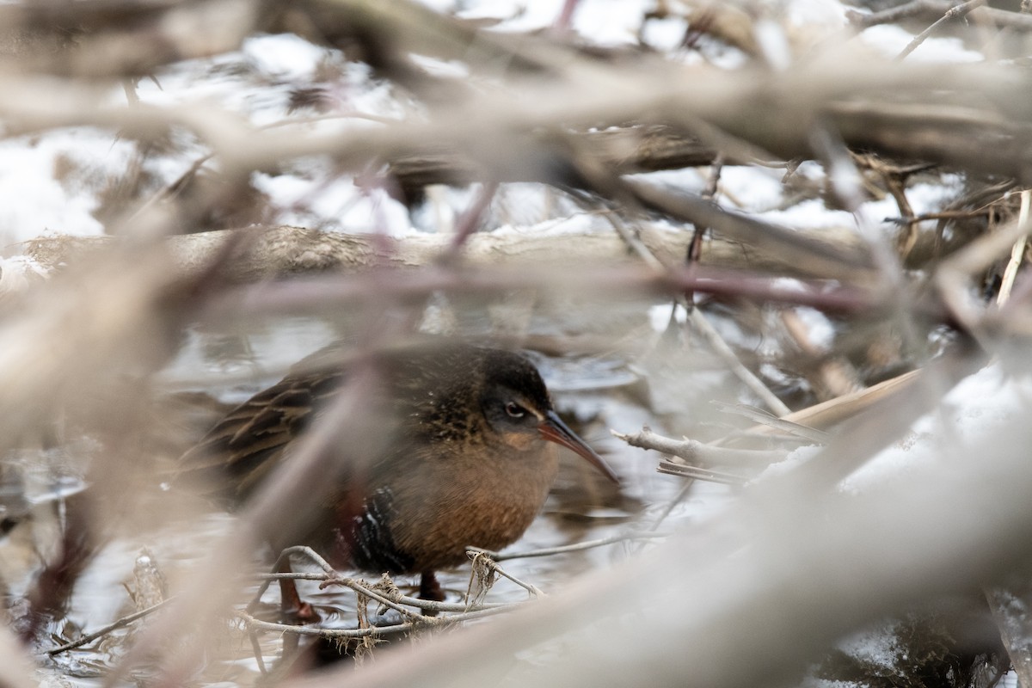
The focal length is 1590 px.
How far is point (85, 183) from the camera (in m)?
0.681
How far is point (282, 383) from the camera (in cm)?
71.4
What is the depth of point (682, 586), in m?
0.350
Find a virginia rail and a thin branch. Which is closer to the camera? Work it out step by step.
Virginia rail: at (423, 465), depth ≈ 70.8 cm
Thin branch: at (109, 629), depth ≈ 58.6 cm
Depths: 58.6 < 70.8
Closer to the camera: thin branch
